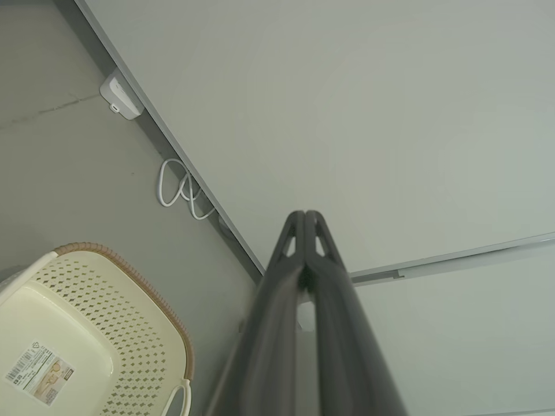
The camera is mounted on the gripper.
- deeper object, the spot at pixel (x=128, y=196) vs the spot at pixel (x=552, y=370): the spot at pixel (x=552, y=370)
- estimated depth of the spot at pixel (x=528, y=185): 61.0 cm
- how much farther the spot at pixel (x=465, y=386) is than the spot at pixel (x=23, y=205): 70.0 cm
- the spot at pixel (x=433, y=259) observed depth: 80.6 cm
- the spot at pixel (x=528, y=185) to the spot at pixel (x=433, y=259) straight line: 32.1 cm
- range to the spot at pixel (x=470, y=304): 87.6 cm
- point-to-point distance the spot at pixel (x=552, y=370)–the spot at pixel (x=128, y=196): 165.3 cm
